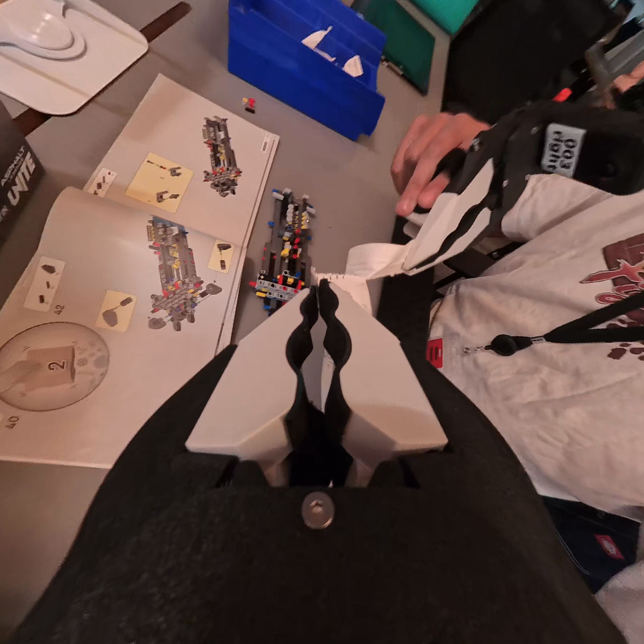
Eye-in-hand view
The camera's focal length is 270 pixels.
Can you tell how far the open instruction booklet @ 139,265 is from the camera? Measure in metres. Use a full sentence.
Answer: Seen from the camera, the open instruction booklet @ 139,265 lies at a depth of 0.298 m.
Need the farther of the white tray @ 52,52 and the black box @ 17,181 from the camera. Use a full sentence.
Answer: In this photo, of the white tray @ 52,52 and the black box @ 17,181, the more distant one is the white tray.
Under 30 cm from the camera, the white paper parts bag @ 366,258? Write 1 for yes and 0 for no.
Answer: 1
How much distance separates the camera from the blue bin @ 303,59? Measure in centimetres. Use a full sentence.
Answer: The estimated depth of the blue bin @ 303,59 from the camera is 44.6 cm.
